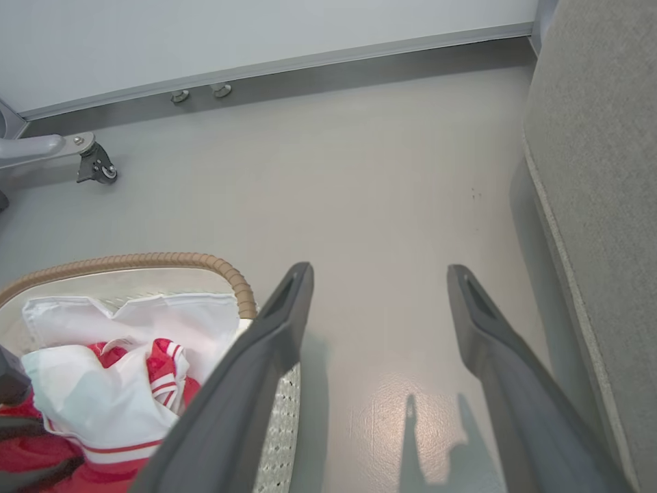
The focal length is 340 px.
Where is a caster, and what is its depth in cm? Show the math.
Location: (94, 165)
Edge pixels: (96, 181), (98, 143)
Apparent span = sqrt((98 - 96)**2 + (181 - 143)**2) = 38 px
True span ~ 6.4 cm
Distance from the camera = focal length * true span / apparent span = 340 * 6.4 / 38 = 57.3 cm
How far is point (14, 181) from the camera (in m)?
0.634
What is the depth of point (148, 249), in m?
0.484
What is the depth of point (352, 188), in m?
0.480
